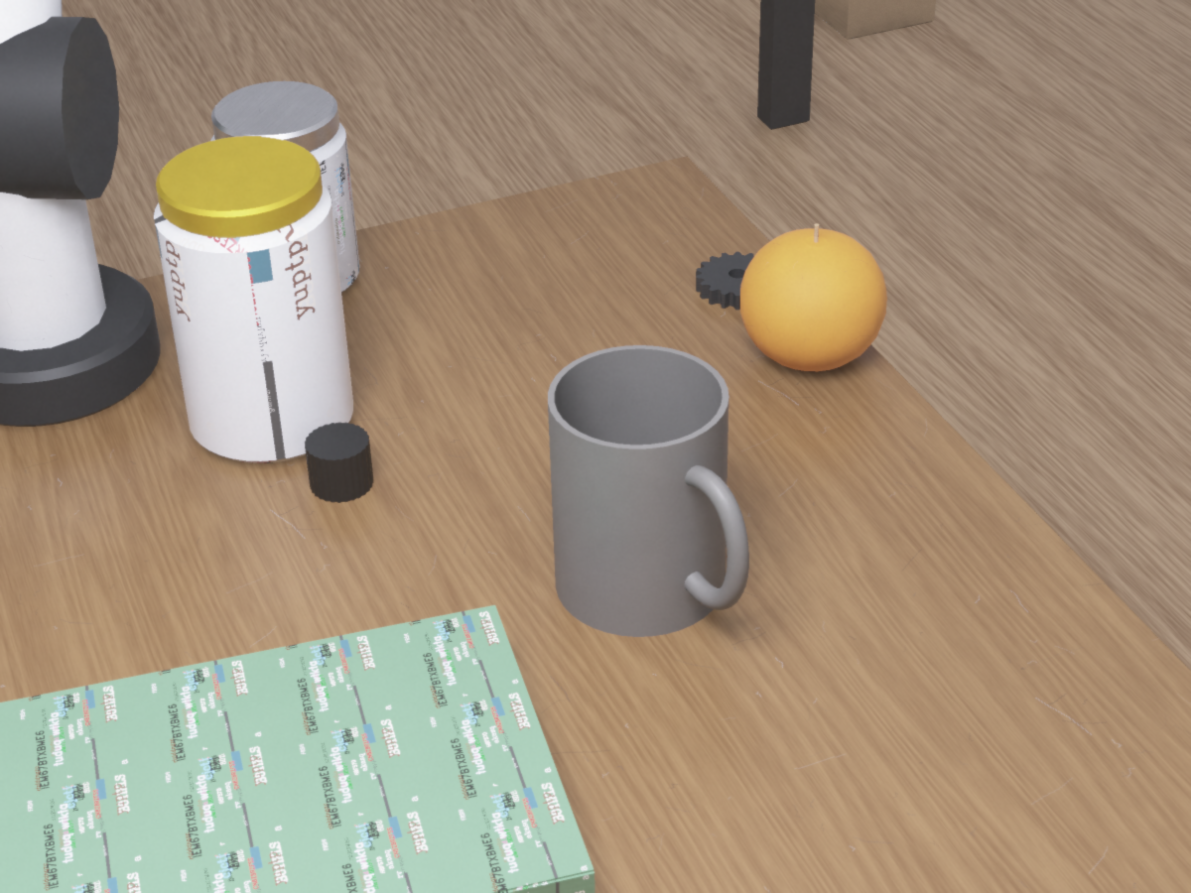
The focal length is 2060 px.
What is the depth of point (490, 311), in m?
1.195
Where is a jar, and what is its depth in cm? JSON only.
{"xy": [253, 296], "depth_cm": 101.3}
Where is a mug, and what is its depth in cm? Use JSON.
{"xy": [643, 497], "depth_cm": 91.6}
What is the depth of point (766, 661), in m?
0.949
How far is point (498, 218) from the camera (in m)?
1.281
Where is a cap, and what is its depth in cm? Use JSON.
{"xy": [338, 461], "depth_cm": 103.7}
